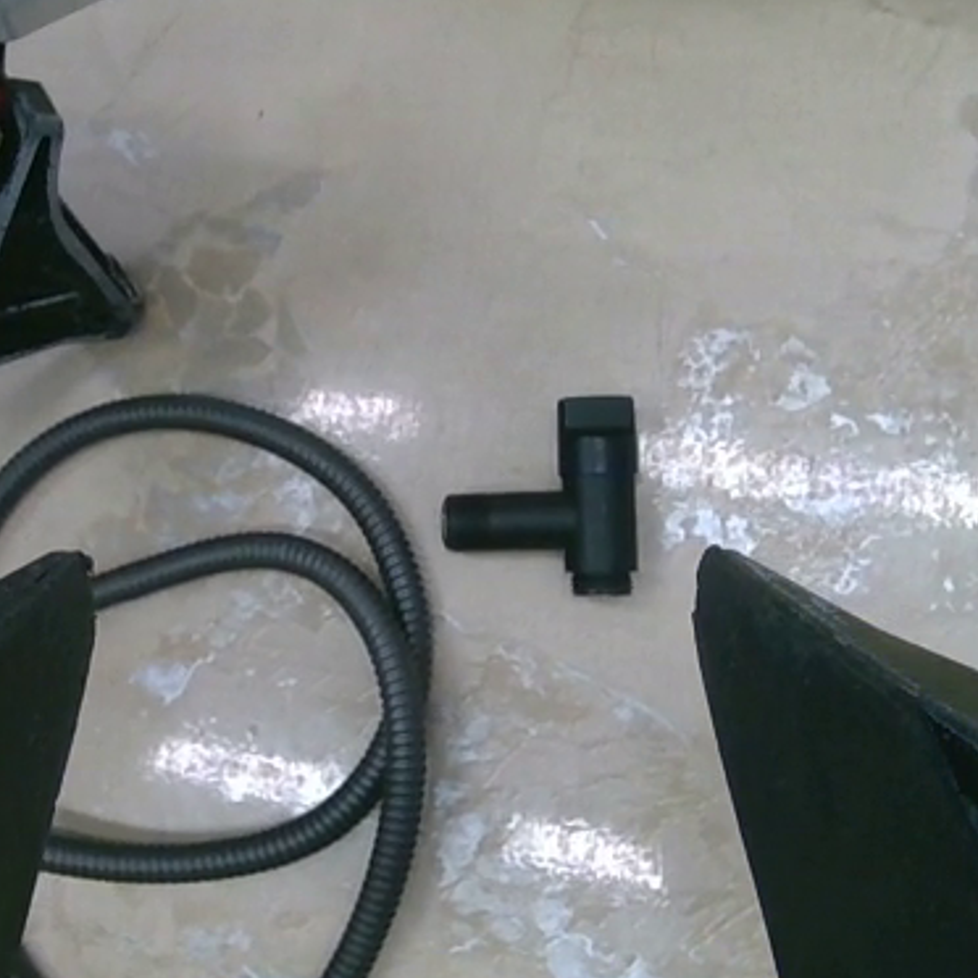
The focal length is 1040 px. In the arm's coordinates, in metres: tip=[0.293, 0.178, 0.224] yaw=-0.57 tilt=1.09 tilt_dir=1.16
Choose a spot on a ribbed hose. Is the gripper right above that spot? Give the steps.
Ribbed hose: pixel (393, 619)
Spot straight below the gripper: (574, 616)
Gap right in the picture ≈ -0.058 m
Gap up in the picture ≈ 0.000 m
Picture right, in the arm's axes = (cos(yaw), sin(yaw)) = (cos(-0.57), sin(-0.57)) = (0.842, -0.540)
Picture up, in the arm's axes = (-sin(yaw), cos(yaw)) = (0.540, 0.842)
Move = gap right · picture right + gap up · picture up = -0.058 · (0.842, -0.540) + 0.000 · (0.540, 0.842) = (-0.049, 0.031) m
Goal = tip + move = (0.293, 0.178) + (-0.049, 0.031) = (0.244, 0.209) m
Distance to move = √((-0.049)² + 0.031²) = 0.058 m
Lined up (within 0.02 m)? 0.058 ≥ 0.02, so no
